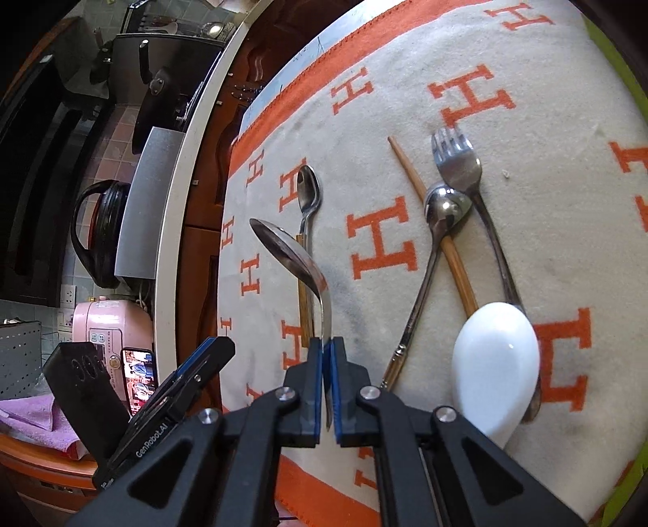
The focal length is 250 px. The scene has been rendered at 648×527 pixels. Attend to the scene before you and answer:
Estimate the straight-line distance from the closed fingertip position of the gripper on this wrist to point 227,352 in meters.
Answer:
0.085

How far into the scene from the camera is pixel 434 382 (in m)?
0.109

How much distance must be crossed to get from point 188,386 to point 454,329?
0.161 meters

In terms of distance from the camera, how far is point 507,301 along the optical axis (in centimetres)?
8.6

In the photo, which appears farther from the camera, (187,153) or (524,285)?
(187,153)

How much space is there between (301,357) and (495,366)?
149 mm

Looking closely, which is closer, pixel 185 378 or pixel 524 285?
pixel 524 285

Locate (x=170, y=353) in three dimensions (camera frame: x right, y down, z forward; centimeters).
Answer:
(-27.1, 13.0, 36.0)

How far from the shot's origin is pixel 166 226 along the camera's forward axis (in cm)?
37.2

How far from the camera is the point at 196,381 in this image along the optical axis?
0.142m

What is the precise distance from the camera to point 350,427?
68mm

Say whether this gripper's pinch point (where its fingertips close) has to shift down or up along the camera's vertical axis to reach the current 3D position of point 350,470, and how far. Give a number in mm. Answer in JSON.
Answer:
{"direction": "down", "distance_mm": 101}

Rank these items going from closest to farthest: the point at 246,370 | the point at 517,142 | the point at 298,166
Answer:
1. the point at 517,142
2. the point at 298,166
3. the point at 246,370

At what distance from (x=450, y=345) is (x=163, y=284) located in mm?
429

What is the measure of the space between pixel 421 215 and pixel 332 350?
84 millimetres

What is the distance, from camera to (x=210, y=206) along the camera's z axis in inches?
17.79

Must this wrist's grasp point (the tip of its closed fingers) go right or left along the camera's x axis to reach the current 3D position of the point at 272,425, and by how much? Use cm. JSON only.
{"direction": "left", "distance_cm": 1.7}

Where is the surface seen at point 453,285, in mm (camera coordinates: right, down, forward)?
(62, 3, 108)

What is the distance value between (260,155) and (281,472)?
0.383m

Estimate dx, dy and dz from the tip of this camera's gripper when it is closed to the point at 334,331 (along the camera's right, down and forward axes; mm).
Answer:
(5, -1, 37)

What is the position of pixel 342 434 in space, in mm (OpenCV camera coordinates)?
(6, 48, 66)

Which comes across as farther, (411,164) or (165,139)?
(165,139)

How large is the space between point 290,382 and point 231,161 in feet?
1.390

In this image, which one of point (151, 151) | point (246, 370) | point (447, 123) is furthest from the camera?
point (151, 151)

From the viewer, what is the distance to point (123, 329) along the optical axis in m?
0.369

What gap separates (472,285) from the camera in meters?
0.100

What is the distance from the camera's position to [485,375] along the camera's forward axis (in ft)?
0.241
